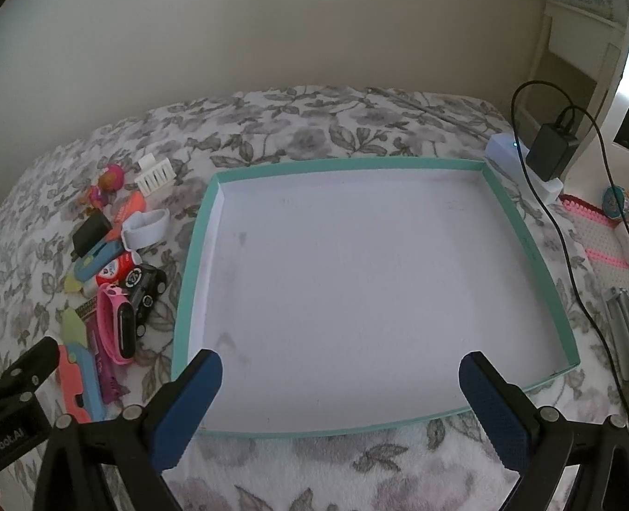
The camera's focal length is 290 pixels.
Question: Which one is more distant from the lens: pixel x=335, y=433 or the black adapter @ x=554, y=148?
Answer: The black adapter @ x=554, y=148

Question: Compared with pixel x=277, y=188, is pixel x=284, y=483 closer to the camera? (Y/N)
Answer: Y

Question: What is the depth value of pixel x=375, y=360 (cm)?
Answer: Approx. 18.5 centimetres

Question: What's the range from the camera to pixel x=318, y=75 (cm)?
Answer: Approx. 47.5 centimetres

